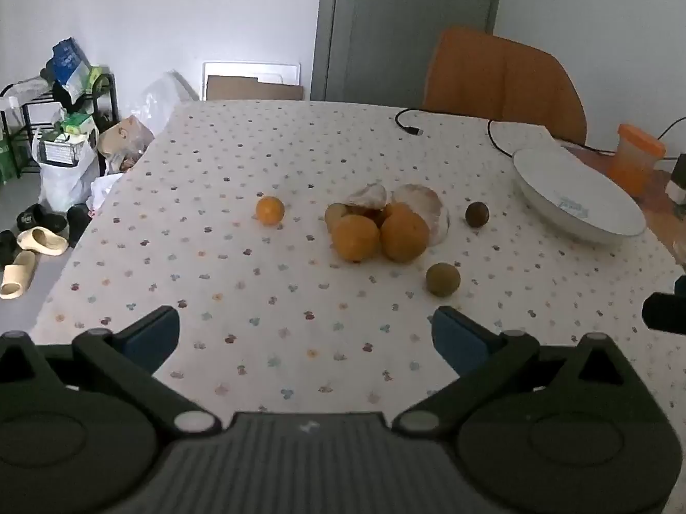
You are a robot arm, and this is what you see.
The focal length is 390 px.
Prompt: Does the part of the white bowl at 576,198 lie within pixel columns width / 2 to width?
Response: yes

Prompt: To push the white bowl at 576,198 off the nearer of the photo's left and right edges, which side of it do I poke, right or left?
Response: left

